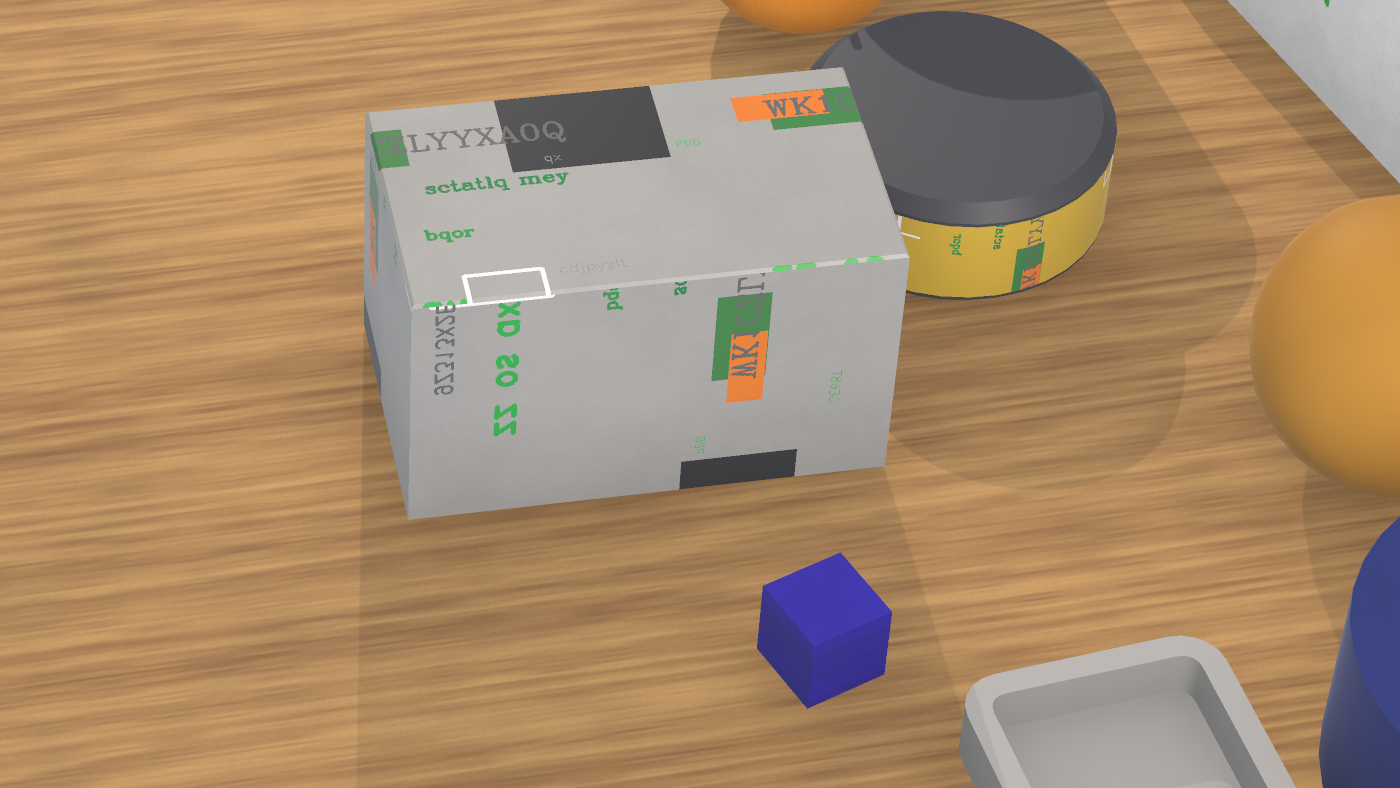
the block at 824,630 depth (from camera) ... 109 cm.
the spot at 651,317 z distance from camera ... 111 cm.
the can at 981,148 range from camera ... 120 cm.
lens-to-box at 630,291 distance ... 110 cm.
est. distance the block at 824,630 to the can at 981,148 ... 17 cm.
direct distance the spot at 669,397–the box at 630,291 ... 4 cm.
camera-to-spot at 322,332 distance ... 119 cm.
the spot at 1324,206 z-depth ... 124 cm.
